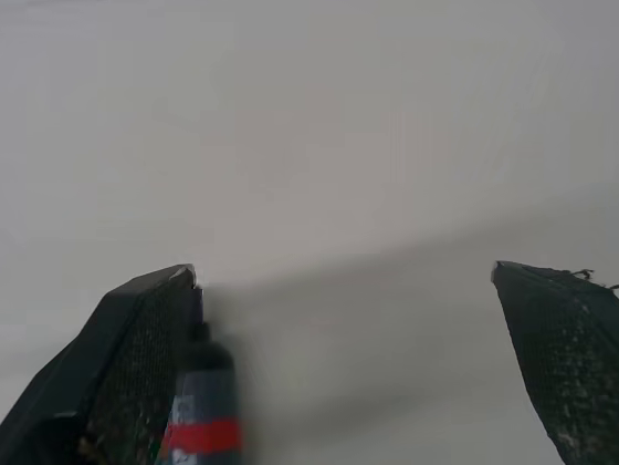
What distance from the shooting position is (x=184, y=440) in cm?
15.3

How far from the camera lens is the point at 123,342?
0.065m

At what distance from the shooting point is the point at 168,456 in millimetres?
152

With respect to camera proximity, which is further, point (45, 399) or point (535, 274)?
point (535, 274)

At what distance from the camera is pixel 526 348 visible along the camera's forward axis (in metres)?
0.087

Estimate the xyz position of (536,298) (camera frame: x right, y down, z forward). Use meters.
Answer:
(0.044, 0.013, 0.083)

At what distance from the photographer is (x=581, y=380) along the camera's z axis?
0.070 m

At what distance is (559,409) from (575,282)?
0.074 feet

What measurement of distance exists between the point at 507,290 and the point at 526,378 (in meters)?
0.019

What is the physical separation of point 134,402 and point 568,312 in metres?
0.073

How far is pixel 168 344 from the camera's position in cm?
8.3

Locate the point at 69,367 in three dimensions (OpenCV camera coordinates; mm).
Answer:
(-34, 19, 60)

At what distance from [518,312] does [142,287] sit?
7.6cm

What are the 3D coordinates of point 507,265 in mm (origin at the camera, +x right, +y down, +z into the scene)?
(45, 7, 98)

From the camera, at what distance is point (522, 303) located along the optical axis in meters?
0.090

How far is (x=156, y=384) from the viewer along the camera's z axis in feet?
0.249

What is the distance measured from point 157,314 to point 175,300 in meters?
0.010

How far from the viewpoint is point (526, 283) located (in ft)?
0.286

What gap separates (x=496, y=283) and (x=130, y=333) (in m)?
0.080
